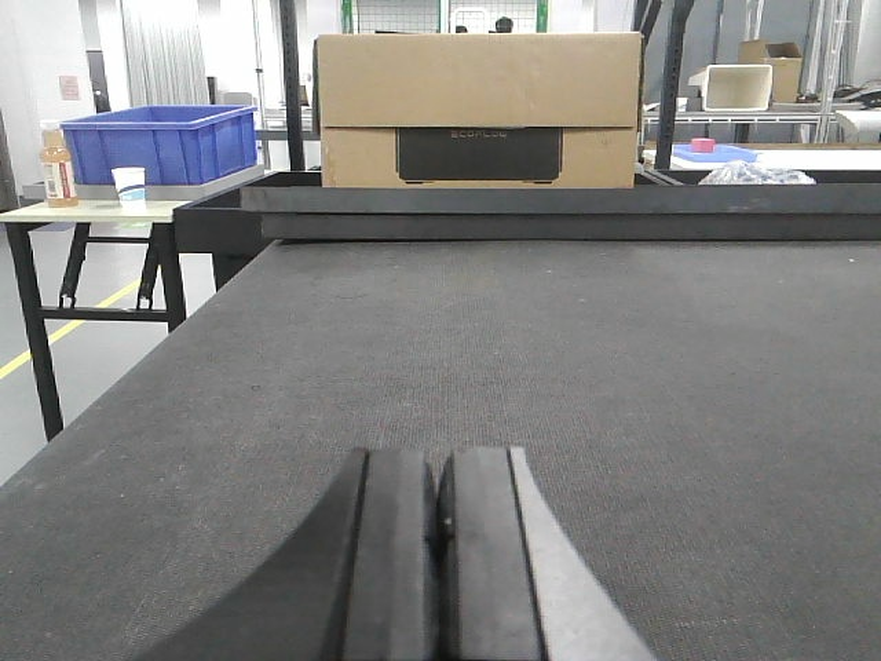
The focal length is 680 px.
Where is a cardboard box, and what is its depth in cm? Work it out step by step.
Position in the image: (478, 110)
Edges: (318, 110), (638, 110)
Span in pixels = 638 - 318 = 320 px
Actual span ≈ 46.5 cm
Distance = focal length * actual span / span in pixels = 680 * 46.5 / 320 = 98.8 cm
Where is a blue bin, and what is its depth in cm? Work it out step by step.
Position in the image: (154, 142)
Edges: (69, 151), (254, 142)
Span in pixels = sqrt((254 - 69)^2 + (151 - 142)^2) = 185 px
Actual span ≈ 44.9 cm
Distance = focal length * actual span / span in pixels = 680 * 44.9 / 185 = 165.0 cm
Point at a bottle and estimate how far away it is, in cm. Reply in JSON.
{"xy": [57, 163], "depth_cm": 152.5}
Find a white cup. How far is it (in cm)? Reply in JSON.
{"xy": [128, 186], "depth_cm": 151.0}
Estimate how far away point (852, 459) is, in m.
0.41
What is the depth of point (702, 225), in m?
0.97
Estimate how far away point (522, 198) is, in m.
0.98
